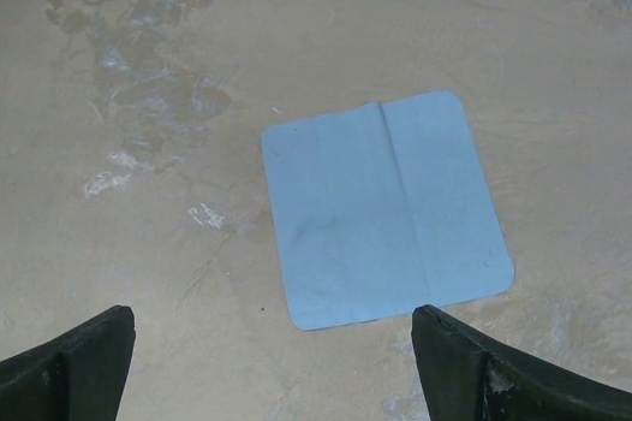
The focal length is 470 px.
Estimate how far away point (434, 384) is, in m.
0.131
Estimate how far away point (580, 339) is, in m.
0.276
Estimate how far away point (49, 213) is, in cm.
31.7
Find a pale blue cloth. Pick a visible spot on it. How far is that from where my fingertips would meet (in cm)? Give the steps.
Where the fingertips would meet: at (272, 316), depth: about 15.0 cm
Pale blue cloth: at (386, 224), depth: about 29.5 cm
Ahead = object depth - fingertip depth = 29.5 - 15.0 = 14.5 cm
Right of the fingertips: about 7.0 cm
Down from the fingertips: about -4.2 cm
Total distance = sqrt(ahead^2 + right^2 + down^2) = sqrt(14.5^2 + 7.0^2 + (-4.2)^2) = 16.6 cm
